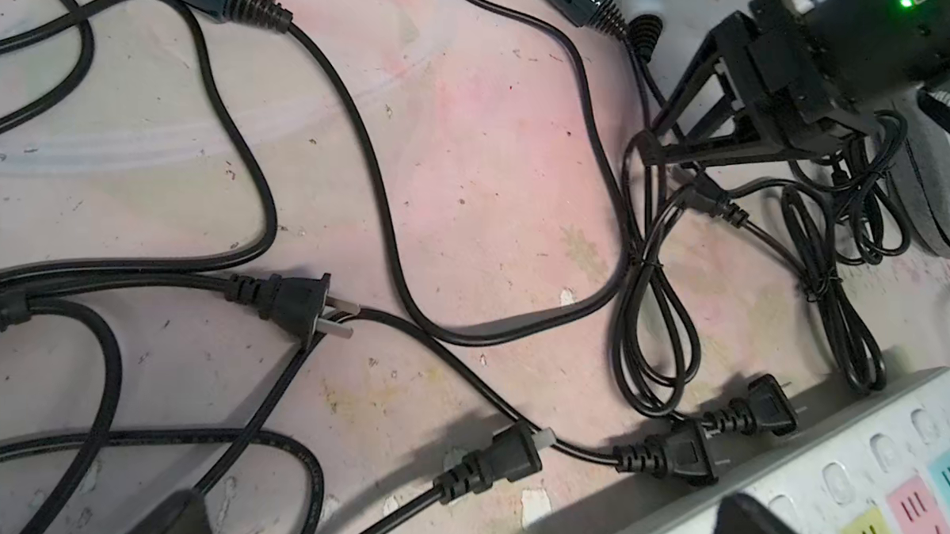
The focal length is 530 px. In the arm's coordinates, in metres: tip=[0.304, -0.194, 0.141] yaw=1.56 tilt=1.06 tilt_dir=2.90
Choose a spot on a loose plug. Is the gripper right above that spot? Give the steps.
Loose plug: pixel (493, 459)
Where the gripper would land: (335, 520)
Gap right in the picture ~ 0.055 m
Gap up in the picture ~ 0.020 m
Picture right, in the arm's axes = (cos(yaw), sin(yaw)) = (cos(1.56), sin(1.56)) = (0.011, 1.000)
Picture up, in the arm's axes = (-sin(yaw), cos(yaw)) = (-1.000, 0.011)
Move = gap right * picture right + gap up * picture up = 0.055 * (0.011, 1.000) + 0.020 * (-1.000, 0.011) = (-0.019, 0.055) m
Goal = tip + move = (0.304, -0.194) + (-0.019, 0.055) = (0.285, -0.139) m
Distance to move = sqrt((-0.019)**2 + 0.055**2) = 0.058 m
Lined up (within 0.02 m)? 0.058 >= 0.02, so no
